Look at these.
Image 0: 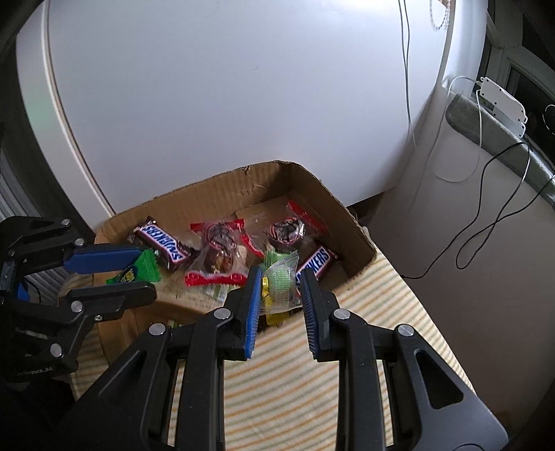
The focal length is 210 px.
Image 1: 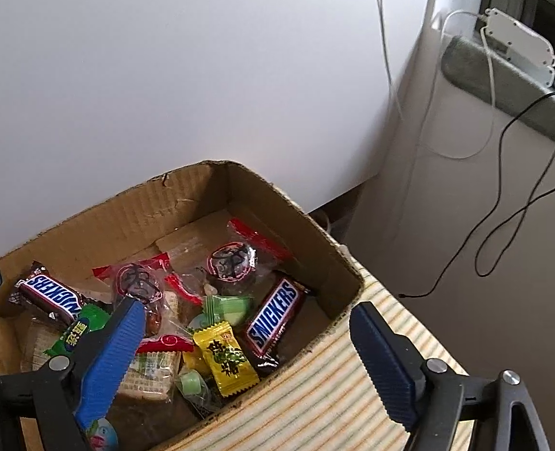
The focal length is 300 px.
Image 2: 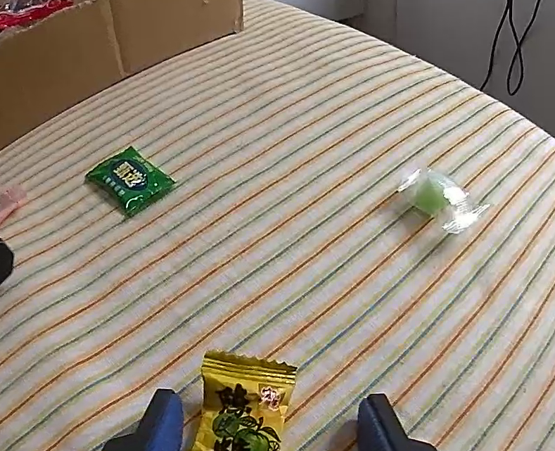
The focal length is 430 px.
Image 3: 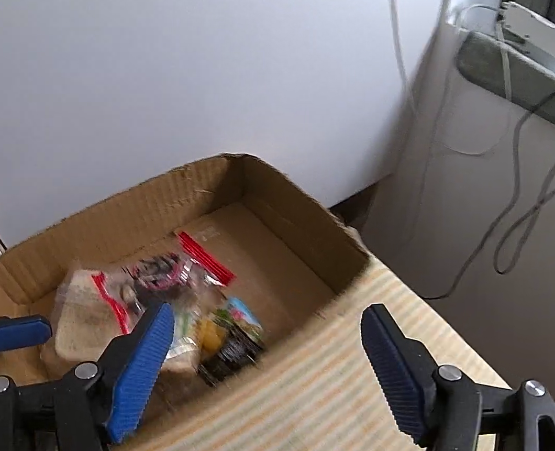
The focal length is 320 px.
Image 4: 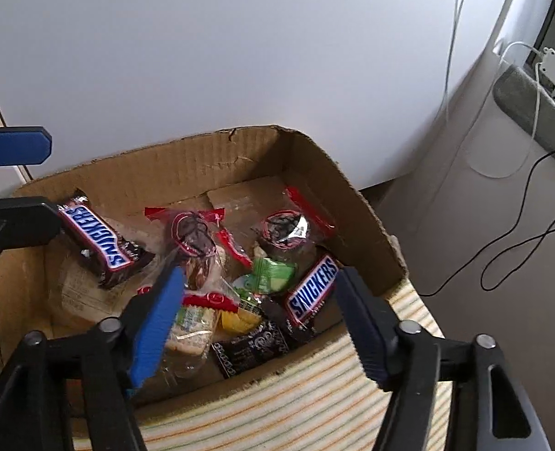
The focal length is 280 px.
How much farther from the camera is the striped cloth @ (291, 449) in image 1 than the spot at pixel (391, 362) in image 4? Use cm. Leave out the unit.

8.8

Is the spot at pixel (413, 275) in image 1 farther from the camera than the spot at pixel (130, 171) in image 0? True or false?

True.

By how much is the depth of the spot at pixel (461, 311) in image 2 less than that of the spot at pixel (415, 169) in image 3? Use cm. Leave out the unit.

42.4

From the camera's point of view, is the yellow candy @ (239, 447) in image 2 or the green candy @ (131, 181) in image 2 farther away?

green candy

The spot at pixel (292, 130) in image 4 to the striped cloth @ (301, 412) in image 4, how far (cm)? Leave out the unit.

22.6

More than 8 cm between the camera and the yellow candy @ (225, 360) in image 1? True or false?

True.

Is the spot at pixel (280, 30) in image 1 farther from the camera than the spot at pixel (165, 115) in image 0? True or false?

True.

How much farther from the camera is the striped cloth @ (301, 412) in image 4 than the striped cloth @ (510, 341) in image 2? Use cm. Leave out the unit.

3.6

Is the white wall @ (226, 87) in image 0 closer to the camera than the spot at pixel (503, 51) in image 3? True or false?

True.

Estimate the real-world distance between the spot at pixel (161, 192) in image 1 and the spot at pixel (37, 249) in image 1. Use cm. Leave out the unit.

11.7

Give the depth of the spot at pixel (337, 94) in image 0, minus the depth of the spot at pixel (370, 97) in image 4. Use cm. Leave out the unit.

-4.7

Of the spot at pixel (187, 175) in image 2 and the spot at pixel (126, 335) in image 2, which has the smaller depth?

spot at pixel (126, 335) in image 2

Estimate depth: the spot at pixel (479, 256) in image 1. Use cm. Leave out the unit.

44.7

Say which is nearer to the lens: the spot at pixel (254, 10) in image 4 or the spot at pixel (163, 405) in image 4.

spot at pixel (163, 405) in image 4

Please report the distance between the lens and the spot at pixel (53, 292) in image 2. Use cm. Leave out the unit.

14.7

